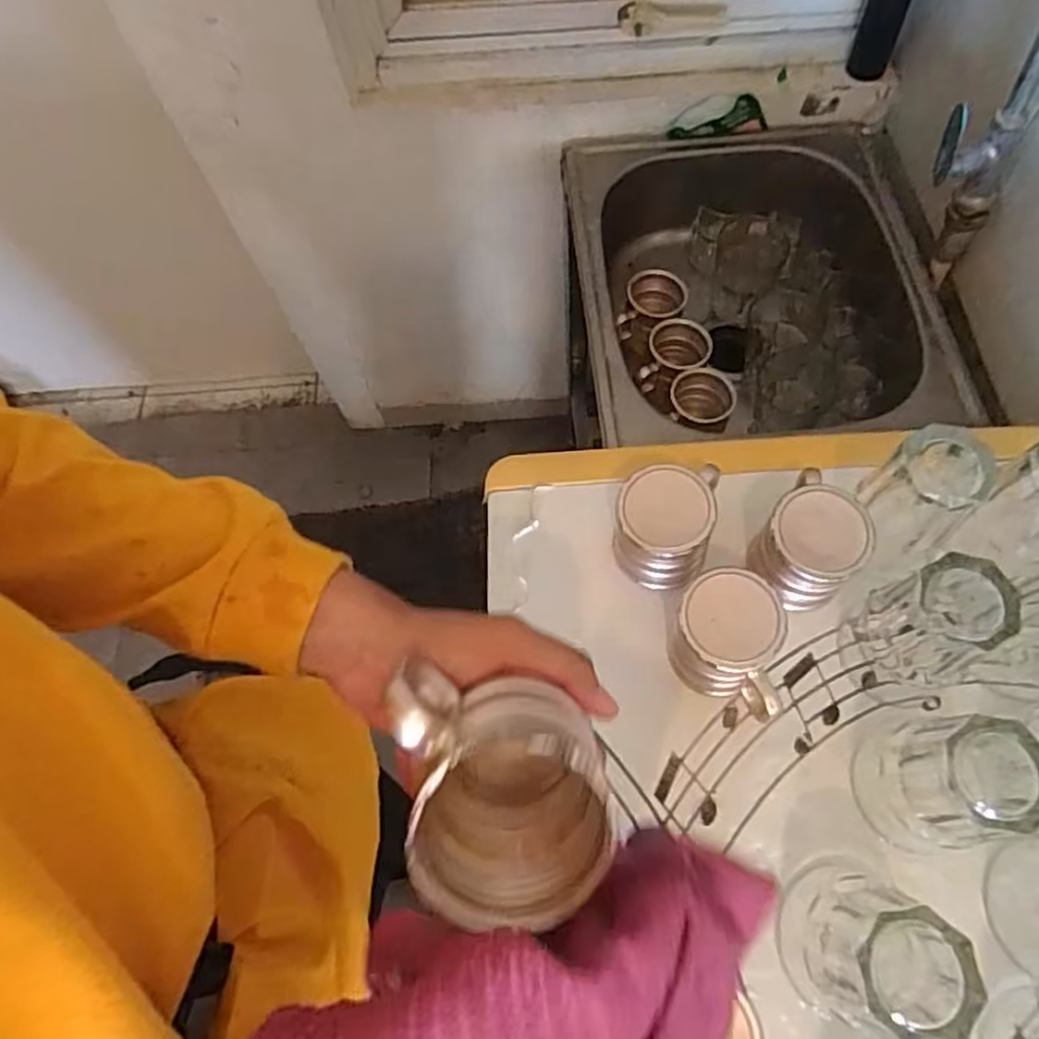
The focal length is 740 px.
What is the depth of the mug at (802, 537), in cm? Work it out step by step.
Edge pixels: (768, 583), (856, 499)
Actual size ≈ 9.3 cm
Apparent size = √((856 - 768)² + (583 - 499)²) = 122 px
Distance = focal length × actual size / apparent size = 740 × 9.3 / 122 = 56.4 cm
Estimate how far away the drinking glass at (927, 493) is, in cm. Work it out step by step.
Edge pixels: (987, 447), (866, 567)
Actual size ≈ 12.8 cm
Apparent size = √((987 - 866)² + (567 - 447)²) = 170 px
Distance = focal length × actual size / apparent size = 740 × 12.8 / 170 = 55.7 cm
